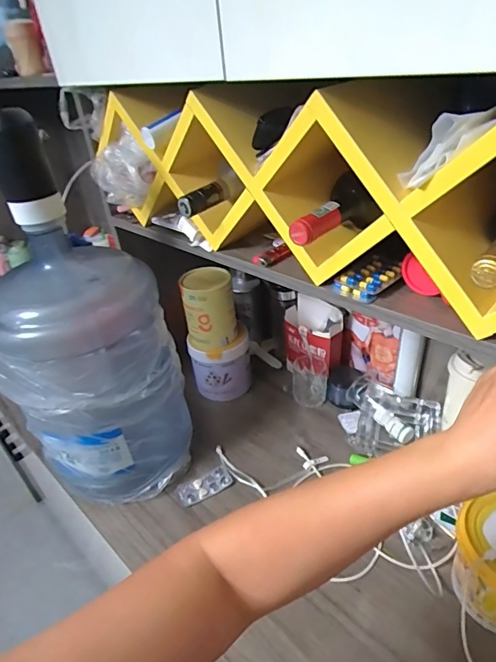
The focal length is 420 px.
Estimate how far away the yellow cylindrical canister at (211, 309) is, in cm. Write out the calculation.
Opposite edges: (201, 267), (217, 351)
Real span ≈ 16.9 cm
Span in the image = √((217 - 201)² + (351 - 267)²) = 86 px
Depth = focal length × real span / span in the image = 420 × 16.9 / 86 = 82.5 cm
